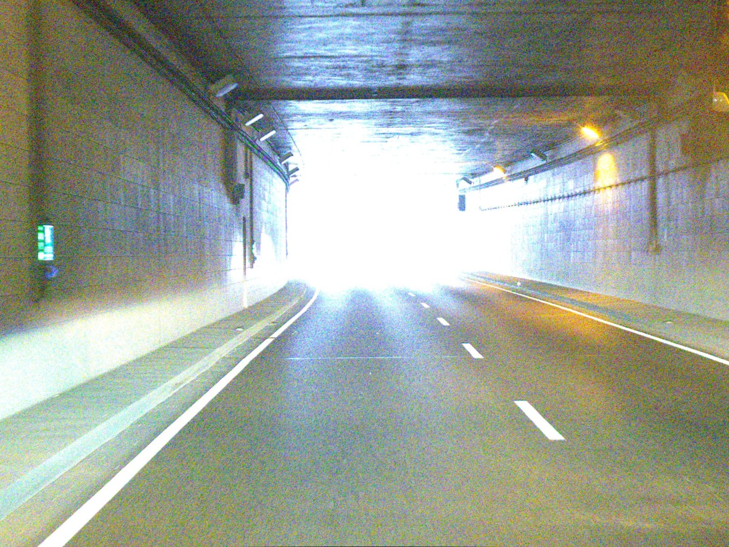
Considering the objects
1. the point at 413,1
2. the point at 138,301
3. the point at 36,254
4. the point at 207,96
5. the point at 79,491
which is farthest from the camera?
the point at 207,96

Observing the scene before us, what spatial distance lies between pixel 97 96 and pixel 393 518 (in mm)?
8302

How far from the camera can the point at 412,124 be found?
4045cm

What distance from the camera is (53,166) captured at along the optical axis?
45.5 feet

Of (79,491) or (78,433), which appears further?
(78,433)

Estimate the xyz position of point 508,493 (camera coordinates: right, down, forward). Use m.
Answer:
(0.90, 1.36, 9.76)

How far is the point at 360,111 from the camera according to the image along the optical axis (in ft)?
118

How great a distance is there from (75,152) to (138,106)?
3797mm

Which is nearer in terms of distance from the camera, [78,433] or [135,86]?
[78,433]

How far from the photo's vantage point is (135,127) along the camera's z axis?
1839 centimetres

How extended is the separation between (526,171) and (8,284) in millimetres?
50479

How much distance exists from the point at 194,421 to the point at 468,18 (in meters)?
9.57

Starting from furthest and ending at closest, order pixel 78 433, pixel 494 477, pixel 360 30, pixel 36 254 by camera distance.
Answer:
pixel 360 30 → pixel 36 254 → pixel 78 433 → pixel 494 477

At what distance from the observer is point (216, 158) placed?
2729cm

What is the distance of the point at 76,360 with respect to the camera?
14794 mm

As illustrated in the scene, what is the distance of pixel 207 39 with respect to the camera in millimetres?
23671

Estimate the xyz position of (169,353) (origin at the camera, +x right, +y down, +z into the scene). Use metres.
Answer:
(-2.53, 1.03, 20.24)

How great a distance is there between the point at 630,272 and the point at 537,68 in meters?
11.4

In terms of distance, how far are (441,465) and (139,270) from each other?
27.0 feet

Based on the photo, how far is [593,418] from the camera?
13881 millimetres

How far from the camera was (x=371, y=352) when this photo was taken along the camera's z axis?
22.3 meters

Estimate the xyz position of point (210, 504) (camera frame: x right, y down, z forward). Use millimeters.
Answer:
(-918, 1367, 9291)

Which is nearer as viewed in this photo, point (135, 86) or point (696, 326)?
point (135, 86)
